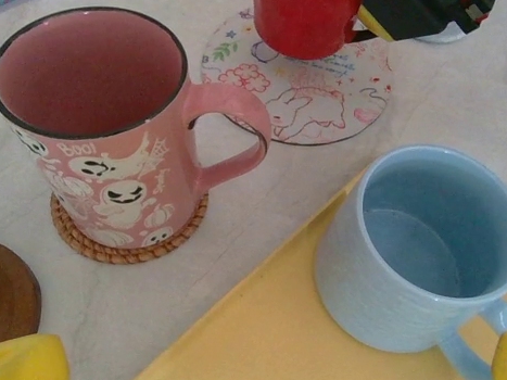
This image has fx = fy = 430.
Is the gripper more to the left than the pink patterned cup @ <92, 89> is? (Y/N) N
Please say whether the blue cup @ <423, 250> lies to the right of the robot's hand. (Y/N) Y
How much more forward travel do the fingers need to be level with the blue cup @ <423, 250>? approx. 0.178 metres
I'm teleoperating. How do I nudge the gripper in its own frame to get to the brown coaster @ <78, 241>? 0.129 metres left, then 0.076 metres down, then 0.169 metres forward
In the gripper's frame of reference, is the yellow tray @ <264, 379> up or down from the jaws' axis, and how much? 0.131 metres down
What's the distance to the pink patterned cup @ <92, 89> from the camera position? approx. 0.242 metres
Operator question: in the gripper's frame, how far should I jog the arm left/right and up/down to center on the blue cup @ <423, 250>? 0.101 metres right, then 0.089 metres down
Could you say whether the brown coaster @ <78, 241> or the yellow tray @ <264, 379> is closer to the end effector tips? the yellow tray
